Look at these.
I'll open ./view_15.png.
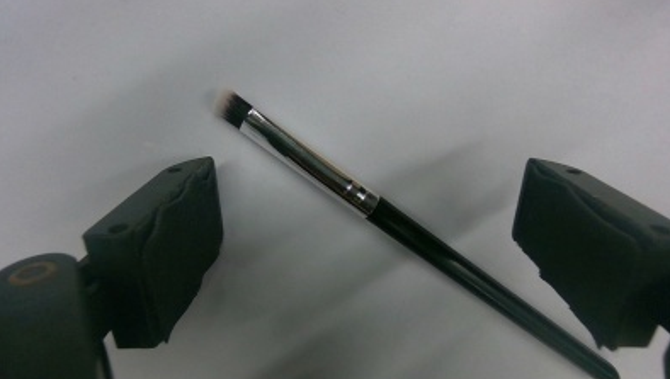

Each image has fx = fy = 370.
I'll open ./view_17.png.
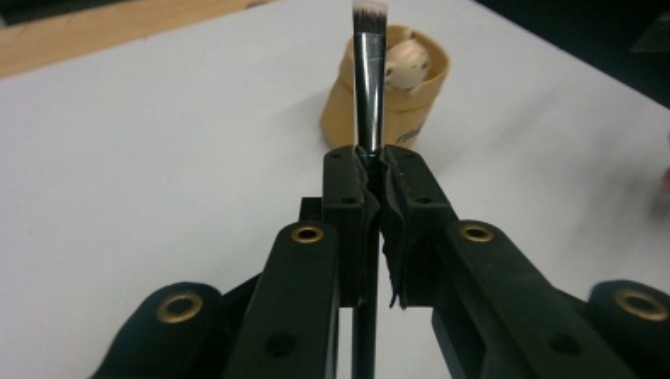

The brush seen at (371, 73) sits 9.2 centimetres from the camera.
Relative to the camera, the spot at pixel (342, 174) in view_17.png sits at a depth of 8.7 centimetres.
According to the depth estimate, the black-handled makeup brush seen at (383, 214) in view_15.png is 10.8 centimetres from the camera.
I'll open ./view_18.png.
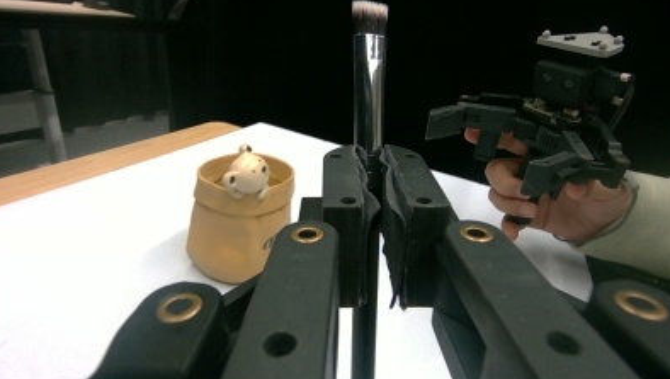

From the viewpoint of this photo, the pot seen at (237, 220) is 26.0 centimetres away.
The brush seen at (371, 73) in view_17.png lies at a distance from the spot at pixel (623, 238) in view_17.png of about 30.2 centimetres.
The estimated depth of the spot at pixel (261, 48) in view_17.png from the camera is 36.3 centimetres.
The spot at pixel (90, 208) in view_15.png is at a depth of 9.9 centimetres.
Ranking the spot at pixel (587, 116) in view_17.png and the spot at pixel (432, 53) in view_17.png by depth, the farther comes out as the spot at pixel (587, 116) in view_17.png.
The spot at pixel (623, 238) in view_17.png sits 28.6 centimetres from the camera.
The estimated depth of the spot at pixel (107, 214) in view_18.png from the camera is 34.3 centimetres.
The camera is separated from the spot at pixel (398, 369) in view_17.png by 20.4 centimetres.
